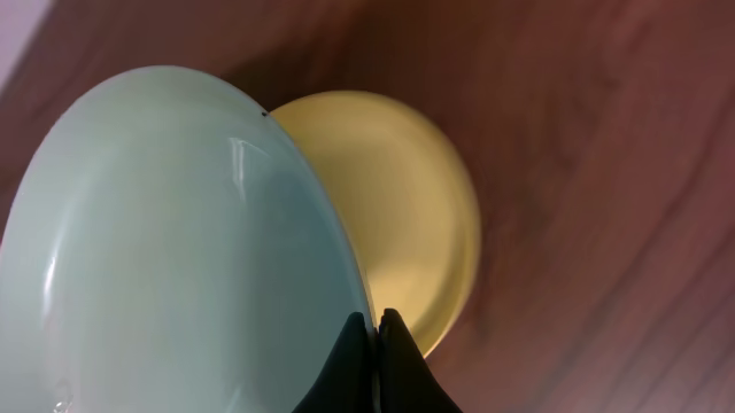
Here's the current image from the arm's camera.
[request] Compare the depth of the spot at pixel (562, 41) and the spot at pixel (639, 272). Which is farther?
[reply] the spot at pixel (562, 41)
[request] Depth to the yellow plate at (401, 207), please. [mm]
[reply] 226mm
